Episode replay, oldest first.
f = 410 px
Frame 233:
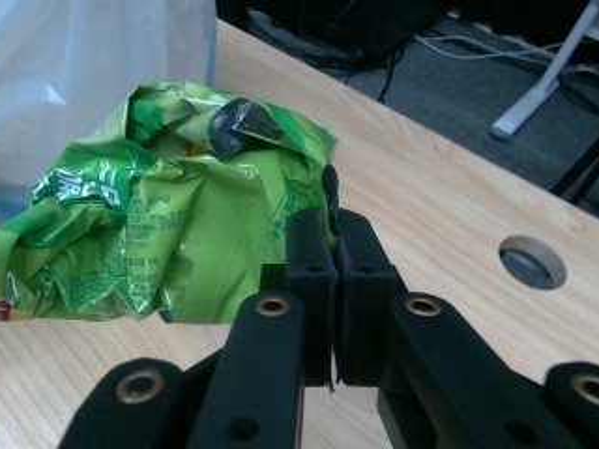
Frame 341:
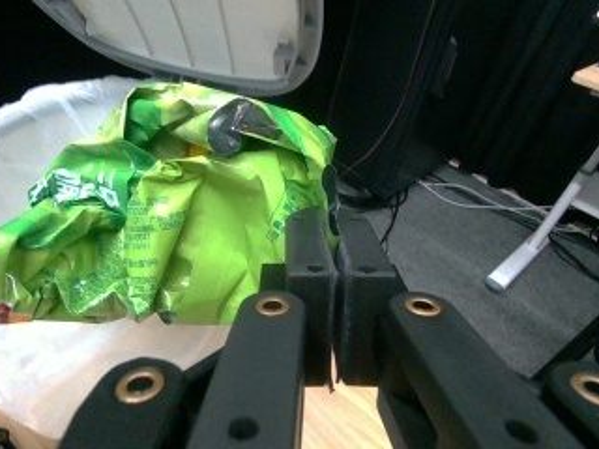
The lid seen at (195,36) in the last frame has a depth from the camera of 269 millimetres.
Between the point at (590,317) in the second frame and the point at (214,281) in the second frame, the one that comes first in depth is the point at (214,281) in the second frame.
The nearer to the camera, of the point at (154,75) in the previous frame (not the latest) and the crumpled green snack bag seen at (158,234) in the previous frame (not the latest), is the crumpled green snack bag seen at (158,234) in the previous frame (not the latest).
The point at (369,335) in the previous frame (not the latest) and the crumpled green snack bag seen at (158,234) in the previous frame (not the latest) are 57 millimetres apart.
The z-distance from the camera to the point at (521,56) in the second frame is 1692 millimetres.
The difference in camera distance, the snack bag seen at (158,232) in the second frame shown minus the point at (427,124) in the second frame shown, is -1470 millimetres.
